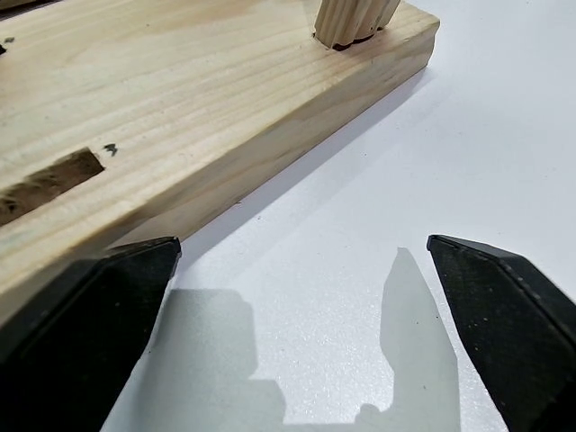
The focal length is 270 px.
- Measure how far the point at 195,310 and the point at 298,374 are from each other. [cm] Reply in plain English.
- Approximately 4.2 cm.
- Guess how far the point at 164,278 is from the lens. [cm] Reply in plain English.
- Estimated at 8.1 cm.
- How far is the point at 414,80 from where the picture was taken in cm? Reply in plain English.
- It's about 17.7 cm away.
- how far is the point at 414,80 from the point at 413,290 in real life
[cm] Reply in plain English.
- Looks like 14.1 cm.
